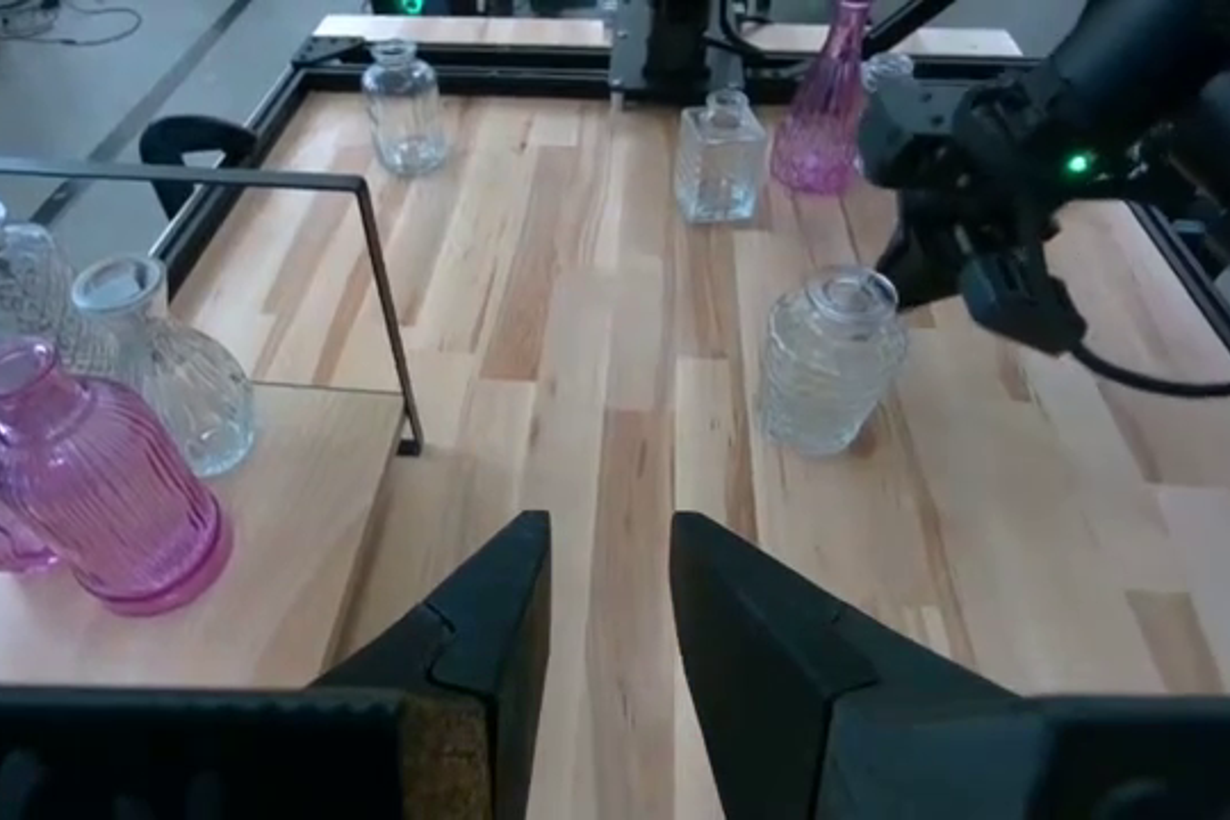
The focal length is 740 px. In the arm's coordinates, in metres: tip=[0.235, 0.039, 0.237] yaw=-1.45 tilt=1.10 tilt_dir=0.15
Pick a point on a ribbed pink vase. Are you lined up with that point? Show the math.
Ribbed pink vase: at (85, 463)
Spot straight below the gripper: below the picture
Gap right in the picture ≈ -0.189 m
Gap up in the picture ≈ 0.112 m
Picture right, in the arm's axes = (cos(yaw), sin(yaw)) = (cos(-1.45), sin(-1.45)) = (0.121, -0.993)
Picture up, in the arm's axes = (-sin(yaw), cos(yaw)) = (0.993, 0.121)
Move = gap right × picture right + gap up × picture up = -0.189 × (0.121, -0.993) + 0.112 × (0.993, 0.121) = (0.088, 0.201) m
Goal = tip + move = (0.235, 0.039) + (0.088, 0.201) = (0.323, 0.240) m
Length of the move = √(0.088² + 0.201²) = 0.219 m
Lined up (within 0.02 m)? 0.219 ≥ 0.02, so no
